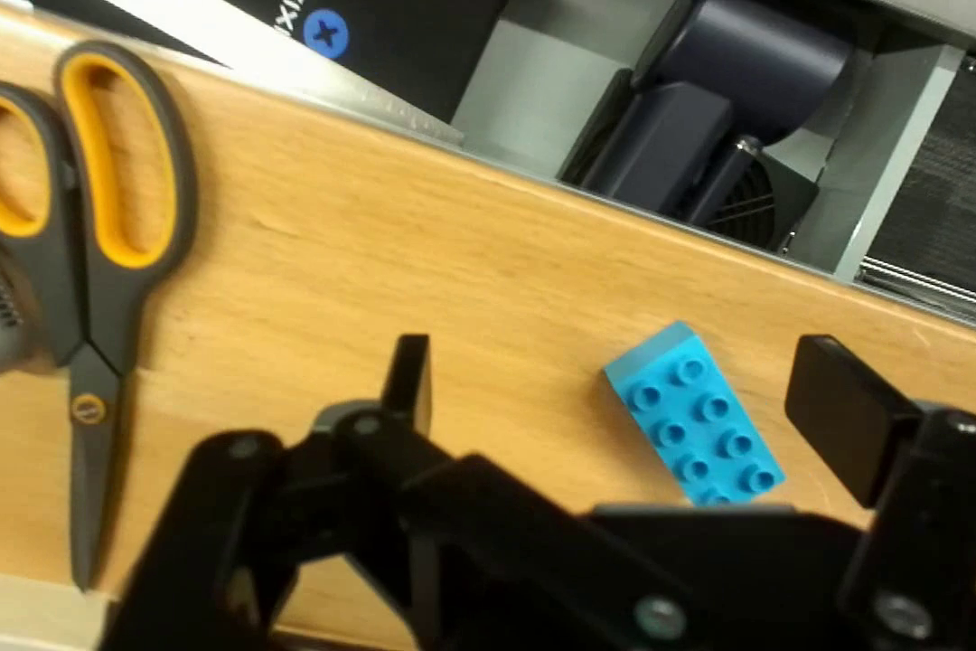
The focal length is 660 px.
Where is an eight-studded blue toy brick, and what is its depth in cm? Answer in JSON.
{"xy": [673, 390], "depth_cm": 21.6}
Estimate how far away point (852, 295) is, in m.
0.226
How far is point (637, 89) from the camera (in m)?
0.328
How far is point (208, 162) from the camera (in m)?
0.211
